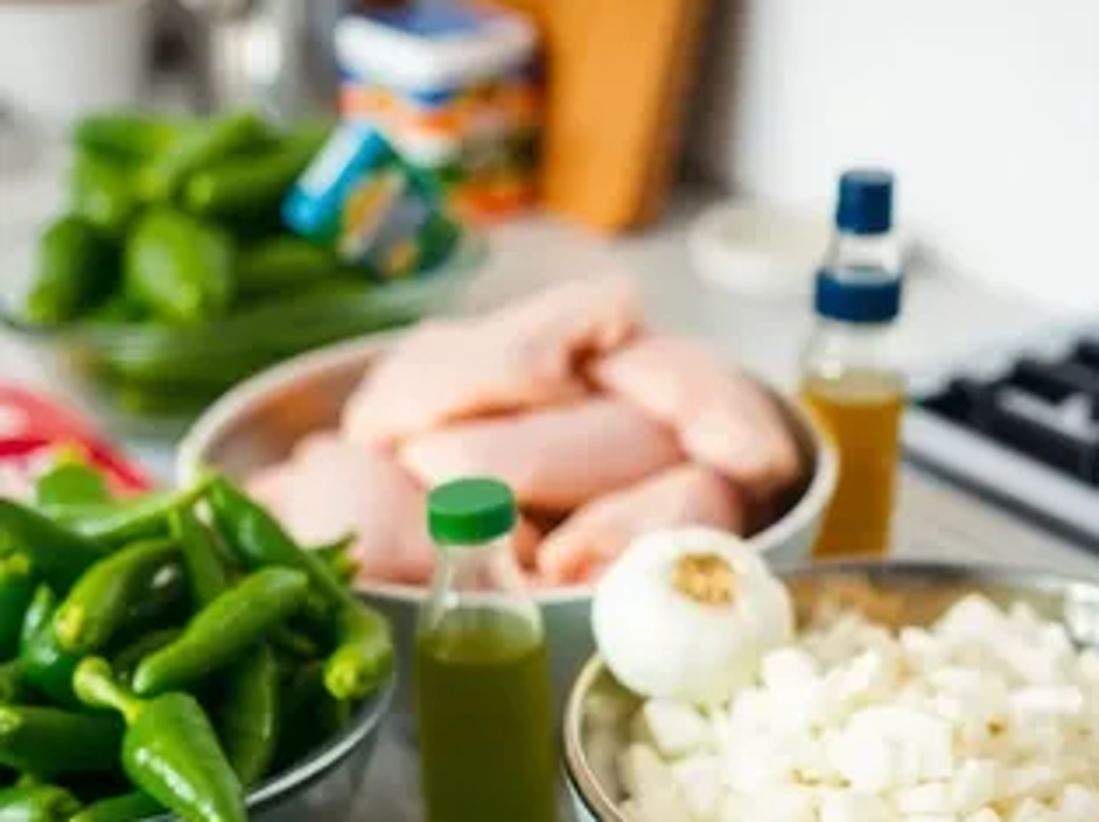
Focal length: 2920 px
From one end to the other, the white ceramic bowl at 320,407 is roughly 23 cm.
